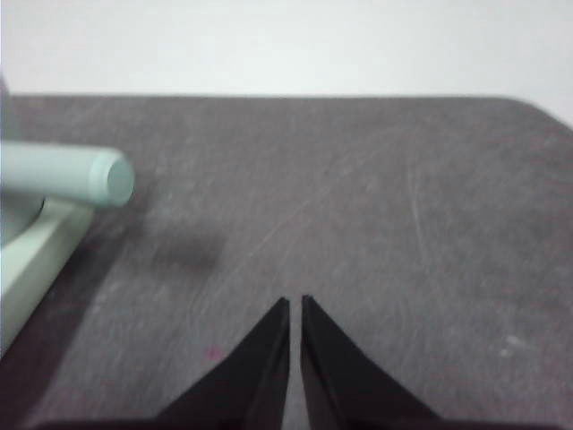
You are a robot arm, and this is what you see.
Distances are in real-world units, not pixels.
**How far does pixel column 127, row 356 sit from pixel column 257, row 244?**
5.2 inches

**How far does pixel column 47, row 82 sit from pixel column 329, row 206?**
21.8 inches

**How far does pixel column 293, row 400 sit from pixel column 202, row 149?**
13.5 inches

**Need depth of pixel column 127, row 356 from the camera.**
9.7 inches

